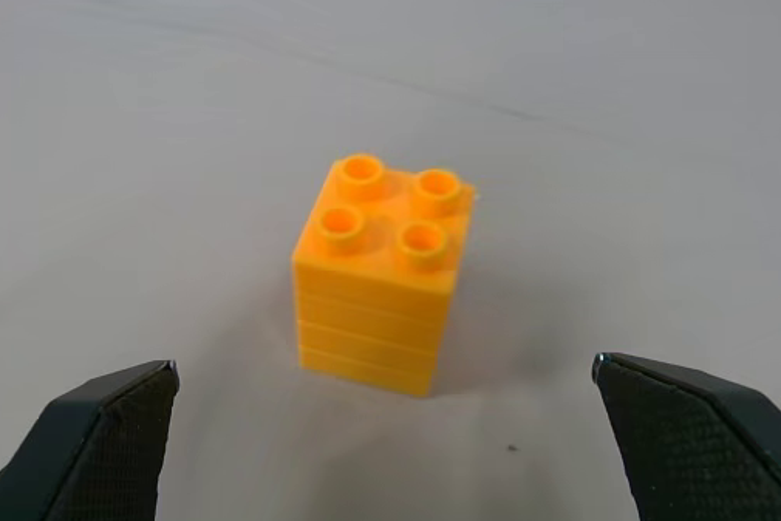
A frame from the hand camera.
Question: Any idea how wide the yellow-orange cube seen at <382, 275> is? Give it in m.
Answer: I'd put it at 0.033 metres.

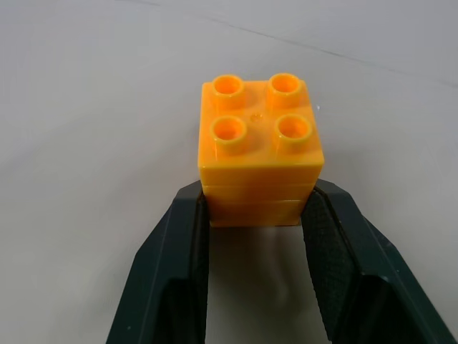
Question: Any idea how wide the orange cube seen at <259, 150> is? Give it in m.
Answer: I'd put it at 0.031 metres.

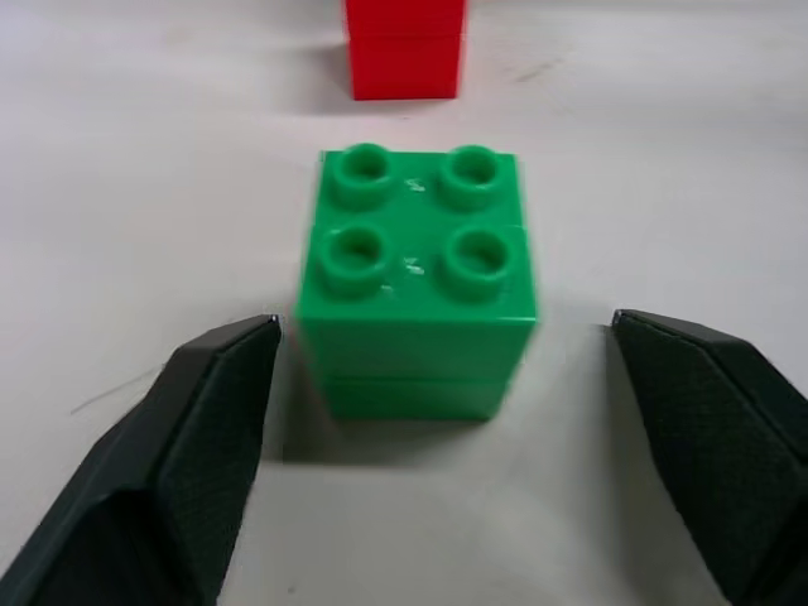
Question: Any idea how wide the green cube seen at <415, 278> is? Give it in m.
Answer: I'd put it at 0.031 metres.

